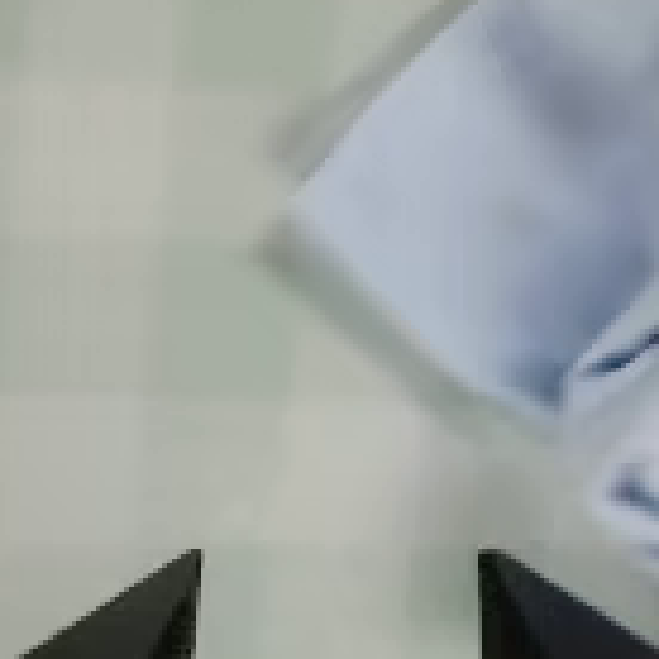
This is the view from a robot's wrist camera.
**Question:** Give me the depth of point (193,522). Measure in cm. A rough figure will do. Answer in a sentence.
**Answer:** The estimated depth of point (193,522) from the camera is 31 cm.

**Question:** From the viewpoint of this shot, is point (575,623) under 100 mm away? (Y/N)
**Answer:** N

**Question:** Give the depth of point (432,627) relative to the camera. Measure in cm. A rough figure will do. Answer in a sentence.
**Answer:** Measured from the camera, point (432,627) is 33 cm away.

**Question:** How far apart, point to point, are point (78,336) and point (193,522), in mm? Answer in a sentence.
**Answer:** The 3D distance between point (78,336) and point (193,522) comes to 63 mm.

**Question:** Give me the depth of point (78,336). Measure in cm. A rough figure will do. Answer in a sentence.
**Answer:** The depth of point (78,336) is 30 cm.

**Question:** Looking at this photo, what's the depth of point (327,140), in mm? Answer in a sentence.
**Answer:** The camera sees point (327,140) at a depth of 310 mm.

